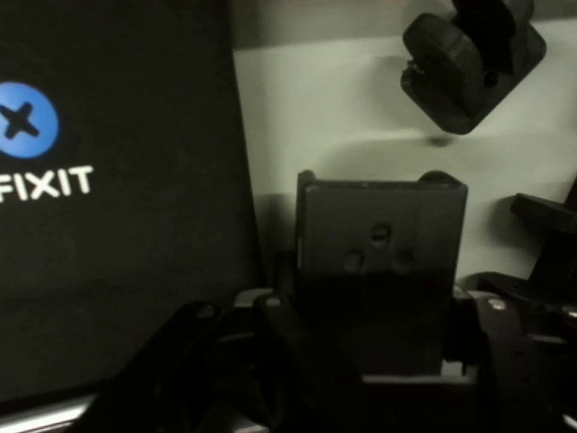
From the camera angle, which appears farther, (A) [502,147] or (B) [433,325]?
(A) [502,147]

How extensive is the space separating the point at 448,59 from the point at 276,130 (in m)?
0.06

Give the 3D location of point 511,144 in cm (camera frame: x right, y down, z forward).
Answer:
(8.3, -2.7, 16.8)

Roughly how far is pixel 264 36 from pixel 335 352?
4.26 inches

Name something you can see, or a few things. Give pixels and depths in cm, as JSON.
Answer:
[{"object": "round blue emblem", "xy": [40, 137], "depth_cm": 12.7}]

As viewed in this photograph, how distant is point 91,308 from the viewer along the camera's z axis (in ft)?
0.49

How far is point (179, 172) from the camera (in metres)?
0.14

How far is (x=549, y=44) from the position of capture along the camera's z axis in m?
0.16

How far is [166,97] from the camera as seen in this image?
0.13 metres

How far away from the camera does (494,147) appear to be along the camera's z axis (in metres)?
0.17

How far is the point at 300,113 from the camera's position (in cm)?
15.9

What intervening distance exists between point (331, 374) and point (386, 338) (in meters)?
0.05

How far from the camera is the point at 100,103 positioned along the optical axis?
128 mm

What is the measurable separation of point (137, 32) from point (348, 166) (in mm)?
85

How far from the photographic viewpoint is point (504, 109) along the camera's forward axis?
0.16 metres

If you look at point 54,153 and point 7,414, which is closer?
point 54,153

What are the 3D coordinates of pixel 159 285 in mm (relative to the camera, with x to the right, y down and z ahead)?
(-45, 24, 151)
